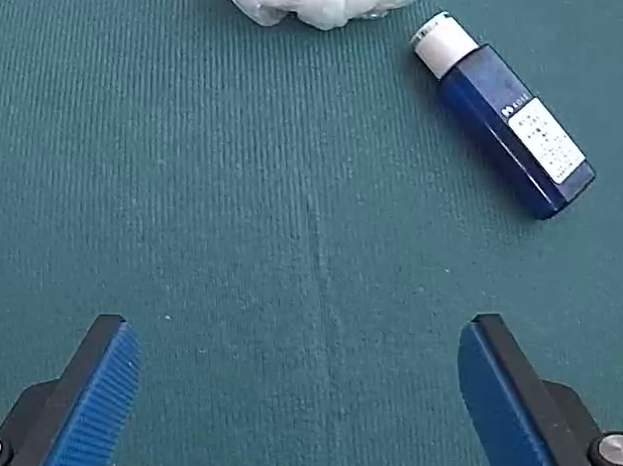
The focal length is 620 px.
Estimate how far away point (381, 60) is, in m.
0.244
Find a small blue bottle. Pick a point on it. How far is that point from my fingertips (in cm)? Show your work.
Where the fingertips would meet: pixel (294, 326), depth ≈ 13.1 cm
Small blue bottle: pixel (514, 127), depth ≈ 21.8 cm
Forward = object depth − fingertip depth = 21.8 − 13.1 = 8.7 cm
Right of the fingertips ≈ 8.1 cm
Down from the fingertips ≈ -4.9 cm
Total distance = √(forward² + right² + down²) = √(8.7² + 8.1² + (-4.9)²) = 12.9 cm
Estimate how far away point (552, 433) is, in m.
0.077
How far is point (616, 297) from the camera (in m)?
0.224
